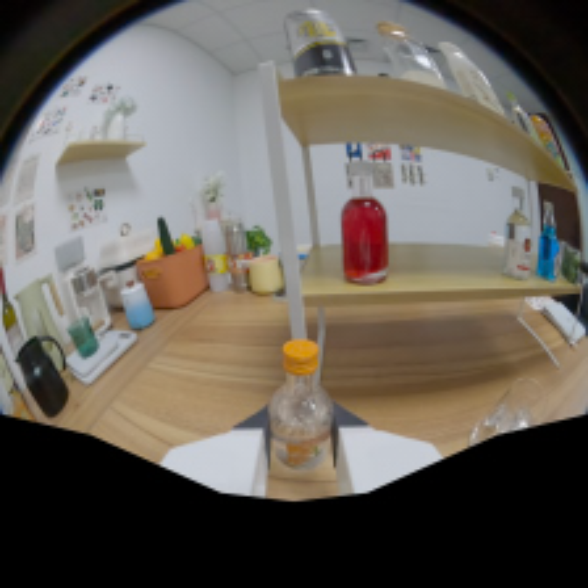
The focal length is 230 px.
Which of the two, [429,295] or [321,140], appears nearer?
[429,295]

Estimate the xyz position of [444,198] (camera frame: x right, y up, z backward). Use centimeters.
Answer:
(135.4, 87.7, -158.9)

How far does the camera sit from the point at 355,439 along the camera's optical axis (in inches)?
3.13

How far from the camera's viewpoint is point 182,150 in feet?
3.336

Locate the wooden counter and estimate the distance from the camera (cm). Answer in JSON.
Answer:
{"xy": [395, 355], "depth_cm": 32.5}

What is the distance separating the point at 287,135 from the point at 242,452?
84.29 inches

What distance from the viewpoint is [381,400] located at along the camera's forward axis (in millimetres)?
249

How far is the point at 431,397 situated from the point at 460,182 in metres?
2.194

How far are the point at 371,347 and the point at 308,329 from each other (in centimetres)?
12.8

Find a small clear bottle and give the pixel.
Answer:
(300, 418)

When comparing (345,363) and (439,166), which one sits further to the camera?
(439,166)

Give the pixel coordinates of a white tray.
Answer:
(557,318)

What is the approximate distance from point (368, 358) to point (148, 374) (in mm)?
374

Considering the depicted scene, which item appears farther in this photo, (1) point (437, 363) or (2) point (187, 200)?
(2) point (187, 200)

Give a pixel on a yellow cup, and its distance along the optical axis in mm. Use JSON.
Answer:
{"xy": [266, 274], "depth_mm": 595}

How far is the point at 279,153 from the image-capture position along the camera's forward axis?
131 millimetres

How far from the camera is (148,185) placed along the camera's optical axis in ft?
2.679

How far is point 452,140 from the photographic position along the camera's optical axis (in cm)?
18.8

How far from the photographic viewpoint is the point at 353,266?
175 mm

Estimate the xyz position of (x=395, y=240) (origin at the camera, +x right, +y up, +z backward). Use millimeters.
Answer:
(888, 489, -1845)

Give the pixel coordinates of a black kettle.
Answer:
[43,374]

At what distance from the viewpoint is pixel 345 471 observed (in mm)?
66

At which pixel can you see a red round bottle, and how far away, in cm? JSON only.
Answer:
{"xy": [363, 240], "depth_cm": 16.4}
